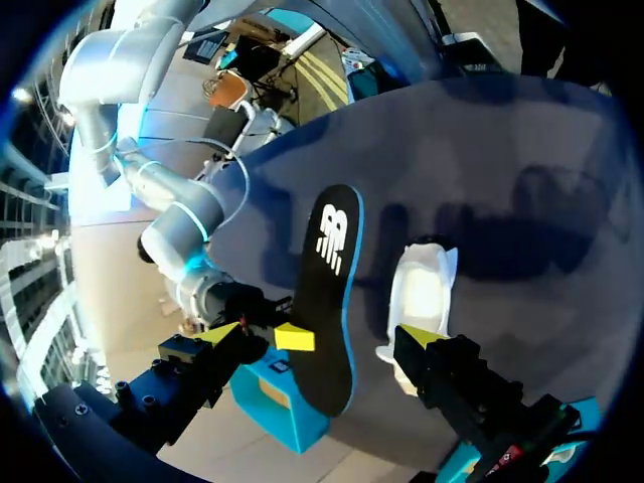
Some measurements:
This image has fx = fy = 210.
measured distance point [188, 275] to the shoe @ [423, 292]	39.0 centimeters.
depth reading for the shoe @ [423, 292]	29.9 centimeters.
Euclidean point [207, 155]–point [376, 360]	217.3 centimeters.
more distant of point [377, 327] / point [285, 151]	Point [285, 151].
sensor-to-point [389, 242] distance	37.9 centimeters.
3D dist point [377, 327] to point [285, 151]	49.8 centimeters.
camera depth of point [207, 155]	176.6 centimeters.
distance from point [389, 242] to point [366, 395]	38.1 centimeters.
